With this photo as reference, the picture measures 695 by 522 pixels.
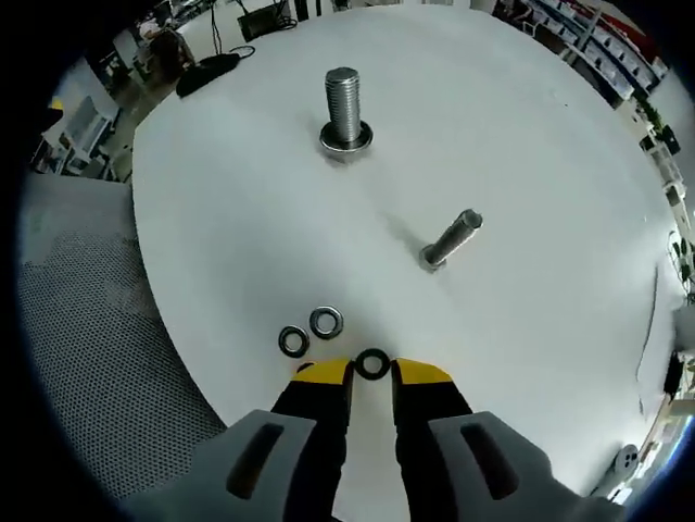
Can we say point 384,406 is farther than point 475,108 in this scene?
No

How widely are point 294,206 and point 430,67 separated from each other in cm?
24.0

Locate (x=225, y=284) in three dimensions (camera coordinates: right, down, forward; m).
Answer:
(-0.092, 0.017, 0.135)

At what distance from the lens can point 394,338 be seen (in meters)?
0.126

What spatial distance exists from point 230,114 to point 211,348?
0.739 ft

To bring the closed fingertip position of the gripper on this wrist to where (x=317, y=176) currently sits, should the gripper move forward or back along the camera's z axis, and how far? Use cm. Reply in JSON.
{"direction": "forward", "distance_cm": 2.6}

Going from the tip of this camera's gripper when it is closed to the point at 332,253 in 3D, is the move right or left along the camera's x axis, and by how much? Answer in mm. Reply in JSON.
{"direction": "left", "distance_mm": 29}

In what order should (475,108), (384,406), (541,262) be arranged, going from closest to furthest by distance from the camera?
(384,406), (541,262), (475,108)

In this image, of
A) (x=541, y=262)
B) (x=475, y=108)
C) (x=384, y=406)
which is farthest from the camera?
(x=475, y=108)

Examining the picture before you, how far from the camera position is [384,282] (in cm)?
13.5

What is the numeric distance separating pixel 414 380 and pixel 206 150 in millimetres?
246

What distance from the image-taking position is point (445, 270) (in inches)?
5.37

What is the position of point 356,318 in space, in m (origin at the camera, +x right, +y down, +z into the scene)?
(-0.003, 0.034, 0.130)

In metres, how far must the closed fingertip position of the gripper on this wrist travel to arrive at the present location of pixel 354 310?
0.030

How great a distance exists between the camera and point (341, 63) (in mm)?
198

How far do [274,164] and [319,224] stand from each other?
0.218 feet

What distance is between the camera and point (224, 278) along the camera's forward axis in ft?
0.445

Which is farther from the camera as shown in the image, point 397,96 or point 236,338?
point 397,96

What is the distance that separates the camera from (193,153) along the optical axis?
16.7 centimetres

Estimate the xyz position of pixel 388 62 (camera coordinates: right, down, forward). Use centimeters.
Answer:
(3.1, -23.6, 19.9)

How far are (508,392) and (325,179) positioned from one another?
198 mm

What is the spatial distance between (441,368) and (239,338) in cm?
12.7

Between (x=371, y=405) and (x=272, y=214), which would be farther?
(x=272, y=214)

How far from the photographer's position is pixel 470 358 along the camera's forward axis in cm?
12.2

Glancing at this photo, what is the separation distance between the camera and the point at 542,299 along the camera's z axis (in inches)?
5.12

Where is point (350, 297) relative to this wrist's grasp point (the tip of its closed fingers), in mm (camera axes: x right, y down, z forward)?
(-18, -33, 5)

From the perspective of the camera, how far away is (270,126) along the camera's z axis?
0.169 m
